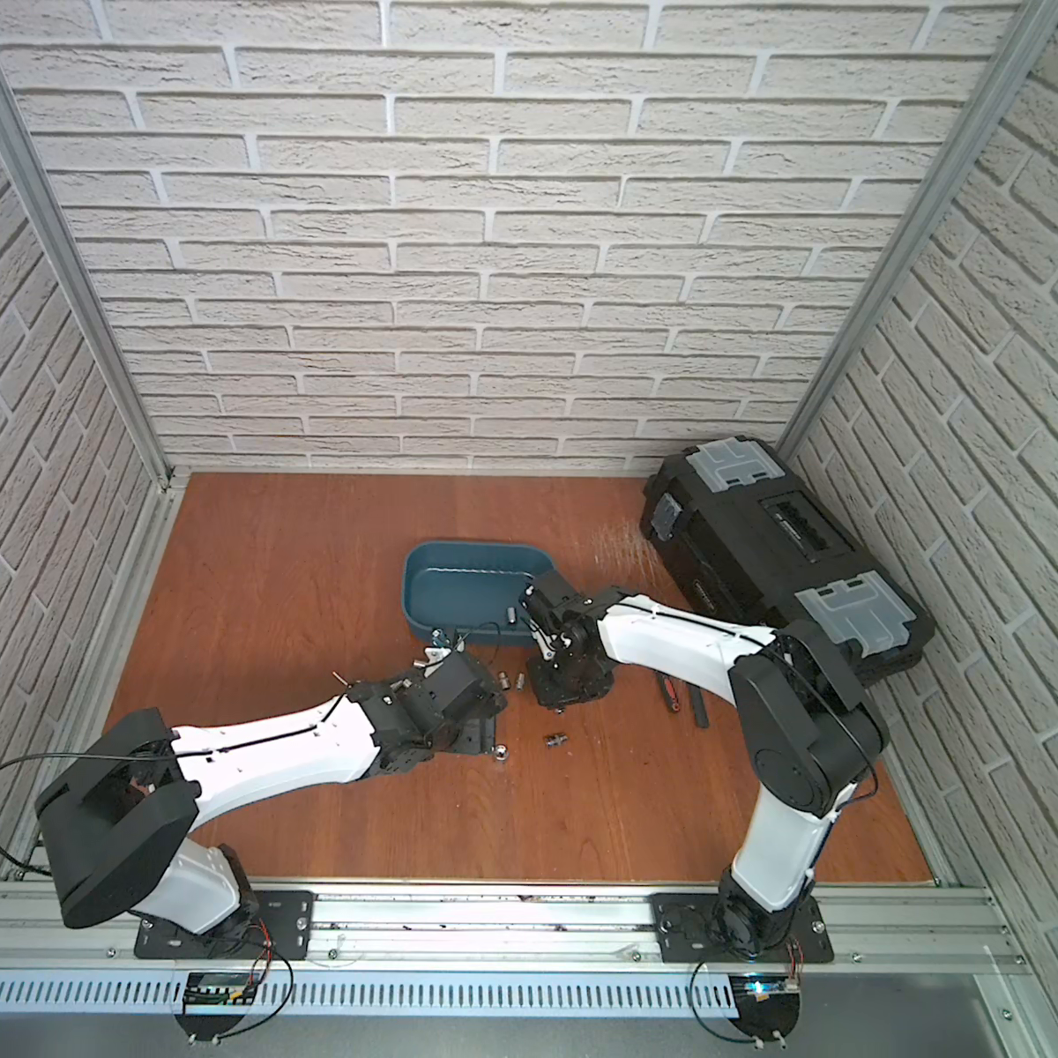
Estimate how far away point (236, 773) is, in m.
0.47
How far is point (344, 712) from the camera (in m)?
0.58
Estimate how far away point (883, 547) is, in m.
0.95
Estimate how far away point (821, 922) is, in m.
0.76
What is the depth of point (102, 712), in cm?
93.9
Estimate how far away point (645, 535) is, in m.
1.13
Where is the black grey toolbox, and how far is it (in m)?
(726, 517), 0.954 m
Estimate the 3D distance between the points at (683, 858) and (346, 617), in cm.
58.7
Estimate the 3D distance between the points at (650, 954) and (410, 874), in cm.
29.4
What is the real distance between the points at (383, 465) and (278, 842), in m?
0.70
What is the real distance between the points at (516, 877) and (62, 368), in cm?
95.2
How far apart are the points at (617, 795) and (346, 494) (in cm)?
68.6
